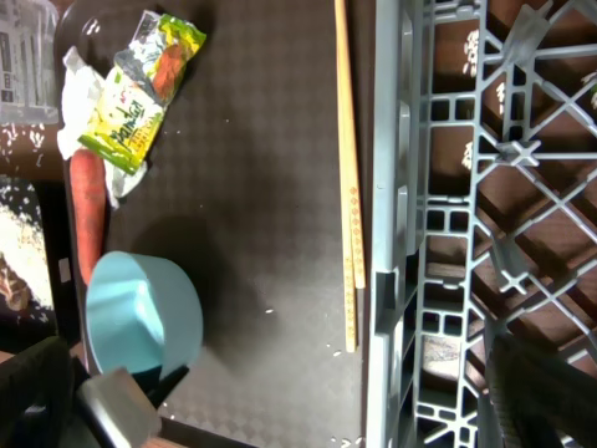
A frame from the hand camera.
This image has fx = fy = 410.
Mirror this picture across its horizontal midline: is the orange carrot near (88, 192) now left or right of centre?
left

Suppose the photo fades out column by column, beginning on the right. Is the orange carrot near (88, 192) gone before the middle of the picture?
no

